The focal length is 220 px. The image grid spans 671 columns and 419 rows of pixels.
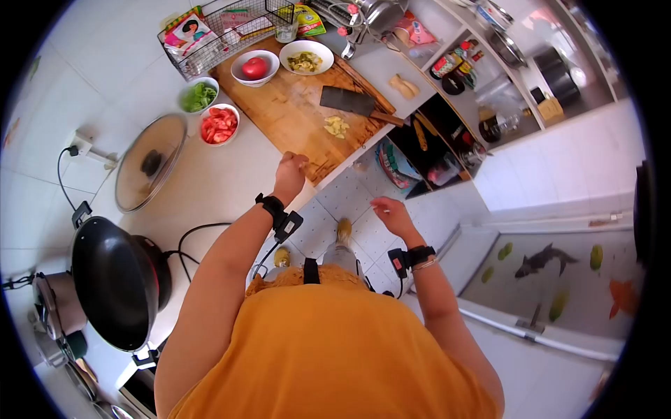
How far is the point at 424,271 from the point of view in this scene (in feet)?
1.321

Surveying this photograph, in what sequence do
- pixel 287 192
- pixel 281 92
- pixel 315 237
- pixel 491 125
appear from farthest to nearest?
pixel 315 237, pixel 491 125, pixel 281 92, pixel 287 192

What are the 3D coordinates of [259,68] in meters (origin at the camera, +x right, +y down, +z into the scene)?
(-0.192, -0.444, 0.516)

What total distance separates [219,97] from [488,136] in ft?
3.631

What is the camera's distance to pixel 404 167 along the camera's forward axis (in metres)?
1.140

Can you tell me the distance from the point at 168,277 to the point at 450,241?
172.0 cm

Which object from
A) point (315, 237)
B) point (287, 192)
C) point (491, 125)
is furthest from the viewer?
point (315, 237)

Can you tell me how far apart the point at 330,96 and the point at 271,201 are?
43.1cm

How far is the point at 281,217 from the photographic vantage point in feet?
1.390

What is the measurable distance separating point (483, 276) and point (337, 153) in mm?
1052

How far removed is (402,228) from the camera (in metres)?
0.445

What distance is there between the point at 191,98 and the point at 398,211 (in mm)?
664

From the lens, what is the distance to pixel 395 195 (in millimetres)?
1435

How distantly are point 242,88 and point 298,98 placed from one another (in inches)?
7.54

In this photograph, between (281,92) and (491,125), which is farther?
(491,125)

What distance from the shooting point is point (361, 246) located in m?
1.360

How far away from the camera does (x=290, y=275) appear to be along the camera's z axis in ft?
1.446

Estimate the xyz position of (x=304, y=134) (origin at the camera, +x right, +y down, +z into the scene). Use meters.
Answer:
(-0.055, -0.235, 0.592)

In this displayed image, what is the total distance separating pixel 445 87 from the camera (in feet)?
2.316

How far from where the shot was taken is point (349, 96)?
638mm

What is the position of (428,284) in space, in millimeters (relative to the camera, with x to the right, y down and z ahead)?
(212, 140, 382)

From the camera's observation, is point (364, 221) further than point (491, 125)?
Yes

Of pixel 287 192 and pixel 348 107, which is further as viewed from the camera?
pixel 348 107
